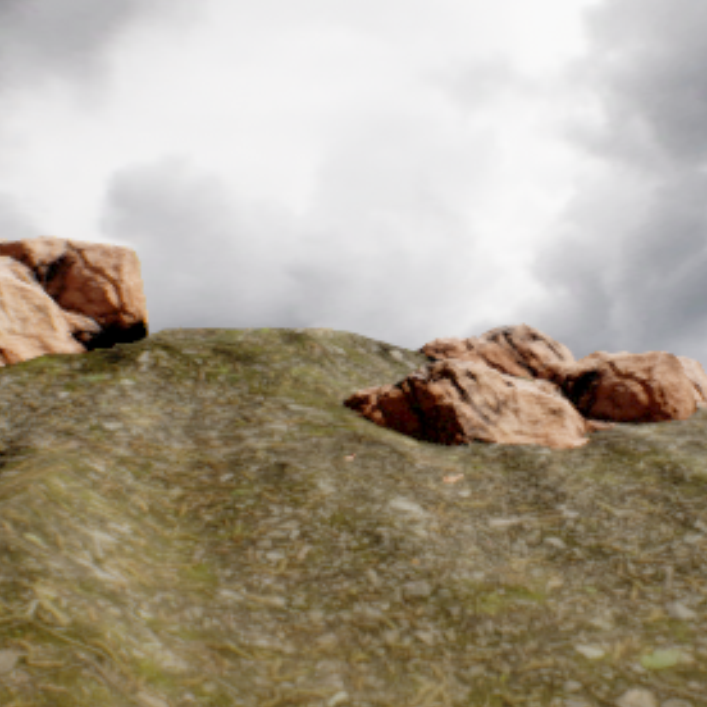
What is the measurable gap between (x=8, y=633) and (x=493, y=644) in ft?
51.4

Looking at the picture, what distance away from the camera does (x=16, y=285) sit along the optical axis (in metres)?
71.3

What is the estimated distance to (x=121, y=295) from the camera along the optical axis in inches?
3020

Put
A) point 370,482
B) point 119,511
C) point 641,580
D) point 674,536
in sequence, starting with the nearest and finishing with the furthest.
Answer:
point 641,580
point 674,536
point 119,511
point 370,482

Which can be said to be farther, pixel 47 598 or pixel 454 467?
pixel 454 467

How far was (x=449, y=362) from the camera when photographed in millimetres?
61178

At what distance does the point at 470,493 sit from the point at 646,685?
1966cm

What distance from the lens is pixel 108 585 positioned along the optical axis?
105ft

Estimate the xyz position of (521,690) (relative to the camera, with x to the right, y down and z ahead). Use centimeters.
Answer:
(578, 1128, 2721)

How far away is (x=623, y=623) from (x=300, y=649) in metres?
12.0

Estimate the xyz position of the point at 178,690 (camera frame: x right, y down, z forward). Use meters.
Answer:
(-5.04, 10.28, 26.73)

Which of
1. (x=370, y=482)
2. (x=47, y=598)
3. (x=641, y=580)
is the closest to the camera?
(x=47, y=598)

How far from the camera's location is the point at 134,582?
33.3 meters

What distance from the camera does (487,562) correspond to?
36.3 m

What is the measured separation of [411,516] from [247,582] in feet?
30.1

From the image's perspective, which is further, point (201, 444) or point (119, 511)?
point (201, 444)

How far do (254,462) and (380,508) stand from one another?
34.6 ft

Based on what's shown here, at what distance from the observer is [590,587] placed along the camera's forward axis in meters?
33.5

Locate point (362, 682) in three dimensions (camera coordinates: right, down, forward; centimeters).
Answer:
(56, 1110, 2837)

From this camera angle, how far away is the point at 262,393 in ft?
212

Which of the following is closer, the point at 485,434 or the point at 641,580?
the point at 641,580

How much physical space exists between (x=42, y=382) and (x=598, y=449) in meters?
39.7

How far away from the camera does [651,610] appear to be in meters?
31.0
